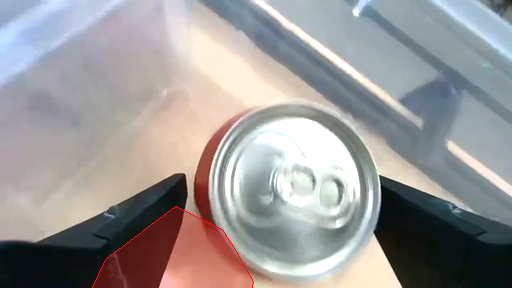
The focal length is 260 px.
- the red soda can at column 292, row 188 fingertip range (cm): 3
